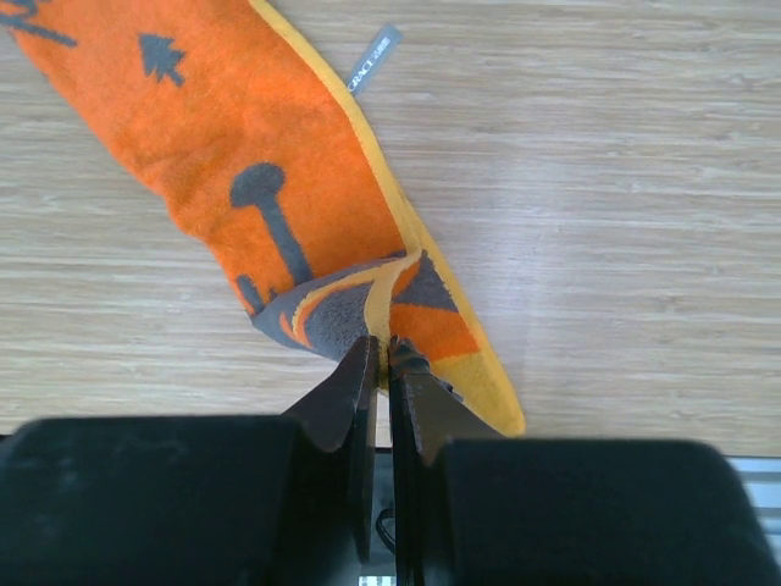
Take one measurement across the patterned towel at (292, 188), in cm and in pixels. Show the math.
Actual size ≈ 12.9 cm
Endpoints: (215, 254), (367, 125)
Size in the image = √((367 − 215)² + (254 − 125)²) = 199 px
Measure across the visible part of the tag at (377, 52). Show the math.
Actual size ≈ 4.6 cm
Endpoints: (349, 90), (396, 28)
Size in the image = √((396 − 349)² + (90 − 28)²) = 78 px
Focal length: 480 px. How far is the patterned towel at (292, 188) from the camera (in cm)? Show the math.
Depth = focal length × actual size / size in the image = 480 × 12.9 / 199 = 31.1 cm
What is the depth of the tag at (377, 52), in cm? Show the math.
Depth = focal length × actual size / size in the image = 480 × 4.6 / 78 = 28.3 cm
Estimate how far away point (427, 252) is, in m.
0.31
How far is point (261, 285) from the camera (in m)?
0.32
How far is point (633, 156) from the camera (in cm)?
30.3
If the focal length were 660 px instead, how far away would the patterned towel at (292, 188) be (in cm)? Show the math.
Depth = focal length × actual size / size in the image = 660 × 12.9 / 199 = 42.8 cm
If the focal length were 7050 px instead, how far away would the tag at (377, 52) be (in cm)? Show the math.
Depth = focal length × actual size / size in the image = 7050 × 4.6 / 78 = 415.8 cm
